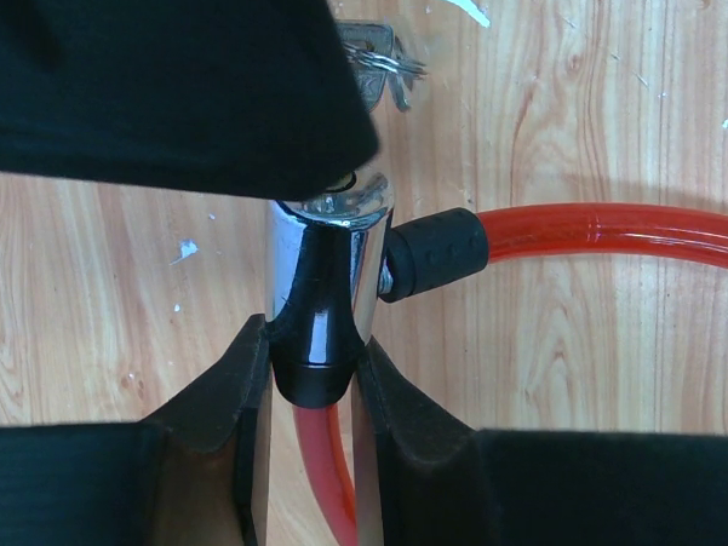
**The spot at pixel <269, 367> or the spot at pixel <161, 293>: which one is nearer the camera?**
The spot at pixel <269, 367>.

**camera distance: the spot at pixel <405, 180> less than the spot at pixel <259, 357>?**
No.

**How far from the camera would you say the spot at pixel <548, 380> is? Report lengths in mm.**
176 mm.

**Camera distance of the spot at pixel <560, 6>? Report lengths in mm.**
150 mm.

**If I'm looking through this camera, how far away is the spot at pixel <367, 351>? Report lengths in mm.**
121 mm.

